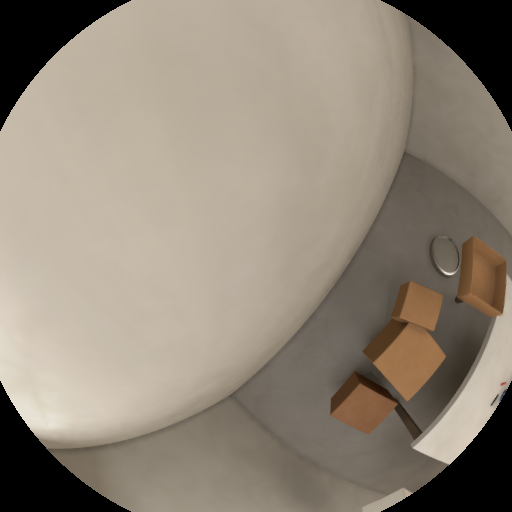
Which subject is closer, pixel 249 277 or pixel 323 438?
pixel 249 277

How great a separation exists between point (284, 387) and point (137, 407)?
4.576 ft

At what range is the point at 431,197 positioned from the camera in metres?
1.13

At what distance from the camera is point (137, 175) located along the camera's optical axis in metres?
0.08

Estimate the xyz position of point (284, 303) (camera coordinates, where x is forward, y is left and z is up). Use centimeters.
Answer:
(48.1, -8.3, -13.8)

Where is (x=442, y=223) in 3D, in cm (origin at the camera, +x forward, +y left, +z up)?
(101.5, -198.1, 34.5)

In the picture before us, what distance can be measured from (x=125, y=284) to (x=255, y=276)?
0.607ft

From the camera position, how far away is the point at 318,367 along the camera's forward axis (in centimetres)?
118.6

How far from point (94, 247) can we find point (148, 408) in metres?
0.52

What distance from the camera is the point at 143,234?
10.7 centimetres

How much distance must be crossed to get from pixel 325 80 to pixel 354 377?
1.43 metres

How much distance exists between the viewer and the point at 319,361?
3.950ft

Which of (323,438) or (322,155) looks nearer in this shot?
(322,155)

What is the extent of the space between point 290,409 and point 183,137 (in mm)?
1846

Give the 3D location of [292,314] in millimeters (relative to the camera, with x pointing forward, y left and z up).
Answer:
(687, -154, -248)

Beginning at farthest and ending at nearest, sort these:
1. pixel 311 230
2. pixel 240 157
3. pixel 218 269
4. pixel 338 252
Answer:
pixel 338 252
pixel 311 230
pixel 218 269
pixel 240 157

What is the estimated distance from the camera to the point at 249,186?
0.15 m

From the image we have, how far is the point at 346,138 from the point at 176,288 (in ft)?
1.15

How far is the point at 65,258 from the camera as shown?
6.4cm

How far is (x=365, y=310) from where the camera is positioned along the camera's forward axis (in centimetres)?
119.6

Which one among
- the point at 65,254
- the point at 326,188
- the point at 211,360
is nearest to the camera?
the point at 65,254

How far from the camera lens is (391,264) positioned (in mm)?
1207

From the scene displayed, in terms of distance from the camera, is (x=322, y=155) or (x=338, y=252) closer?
(x=322, y=155)
